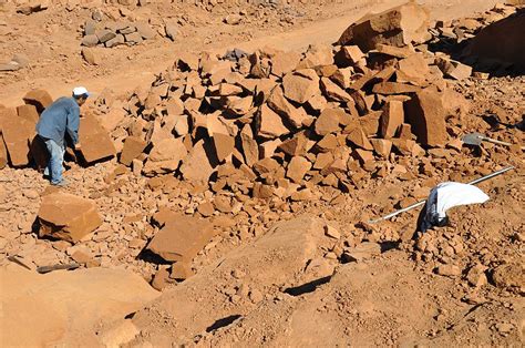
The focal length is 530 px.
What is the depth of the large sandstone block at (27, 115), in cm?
746.1
